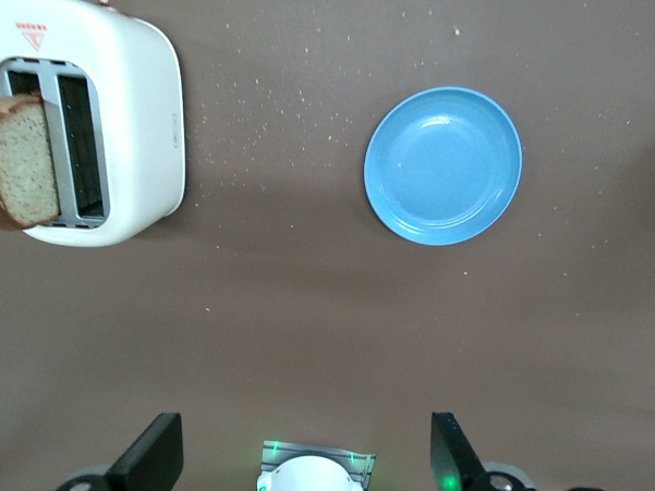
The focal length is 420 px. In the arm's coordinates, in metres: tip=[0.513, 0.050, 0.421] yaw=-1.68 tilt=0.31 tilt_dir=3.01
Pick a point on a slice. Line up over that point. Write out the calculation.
Slice: at (20, 189)
Spot straight below the gripper: (327, 184)
Error right in the image ≈ -0.254 m
Error up in the image ≈ 0.048 m
Image right, in the arm's axes = (cos(yaw), sin(yaw)) = (cos(-1.68), sin(-1.68)) = (-0.109, -0.994)
Image up, in the arm's axes = (-sin(yaw), cos(yaw)) = (0.994, -0.109)
Move = error right * image right + error up * image up = -0.254 * (-0.109, -0.994) + 0.048 * (0.994, -0.109) = (0.075, 0.247) m
Goal = tip + move = (0.513, 0.050) + (0.075, 0.247) = (0.588, 0.297) m
Distance to move = sqrt(0.075^2 + 0.247^2) = 0.258 m
Lined up to begin with (within 0.02 m)? 0.258 >= 0.02, so no
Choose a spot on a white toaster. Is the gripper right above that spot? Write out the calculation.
White toaster: at (102, 66)
Spot straight below the gripper: (327, 184)
Error right in the image ≈ -0.186 m
Error up in the image ≈ 0.142 m
Image right, in the arm's axes = (cos(yaw), sin(yaw)) = (cos(-1.68), sin(-1.68)) = (-0.109, -0.994)
Image up, in the arm's axes = (-sin(yaw), cos(yaw)) = (0.994, -0.109)
Move = error right * image right + error up * image up = -0.186 * (-0.109, -0.994) + 0.142 * (0.994, -0.109) = (0.161, 0.169) m
Goal = tip + move = (0.513, 0.050) + (0.161, 0.169) = (0.674, 0.219) m
Distance to move = sqrt(0.161^2 + 0.169^2) = 0.233 m
Lined up (within 0.02 m)? 0.233 >= 0.02, so no
